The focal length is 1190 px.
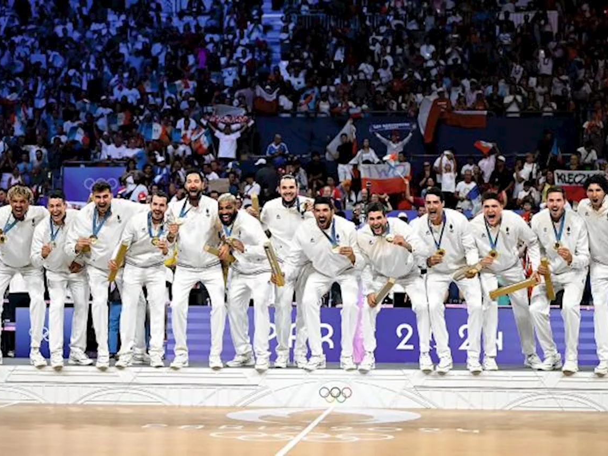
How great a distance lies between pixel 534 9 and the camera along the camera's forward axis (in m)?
29.8

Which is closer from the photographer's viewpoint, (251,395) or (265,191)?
(251,395)

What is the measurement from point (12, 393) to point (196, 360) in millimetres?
2622

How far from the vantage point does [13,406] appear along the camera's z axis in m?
15.8

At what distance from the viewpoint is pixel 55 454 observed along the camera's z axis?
1161 cm

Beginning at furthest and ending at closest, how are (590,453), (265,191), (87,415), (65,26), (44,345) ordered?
(65,26), (265,191), (44,345), (87,415), (590,453)

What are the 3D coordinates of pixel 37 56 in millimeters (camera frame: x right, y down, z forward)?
(-7092, -4547, 31634)

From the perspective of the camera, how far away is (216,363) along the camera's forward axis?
52.5 feet

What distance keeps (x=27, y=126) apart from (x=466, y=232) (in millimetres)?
15793

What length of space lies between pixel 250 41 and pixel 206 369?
53.9 ft

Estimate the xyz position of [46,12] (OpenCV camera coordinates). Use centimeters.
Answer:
(-714, -596, 3296)

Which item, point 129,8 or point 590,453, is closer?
point 590,453

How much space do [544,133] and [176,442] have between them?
50.2 feet

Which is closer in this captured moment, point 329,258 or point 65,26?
point 329,258

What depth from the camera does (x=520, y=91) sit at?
2676 centimetres

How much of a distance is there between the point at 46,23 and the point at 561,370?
69.6 ft

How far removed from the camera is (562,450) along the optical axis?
39.4 ft

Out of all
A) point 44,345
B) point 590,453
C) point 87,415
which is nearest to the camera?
point 590,453

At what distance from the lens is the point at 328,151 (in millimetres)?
25949

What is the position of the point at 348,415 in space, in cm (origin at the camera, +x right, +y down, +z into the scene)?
(57, 236, 1499)

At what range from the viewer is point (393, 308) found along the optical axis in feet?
56.3

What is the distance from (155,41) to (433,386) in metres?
18.2

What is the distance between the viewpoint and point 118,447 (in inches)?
477
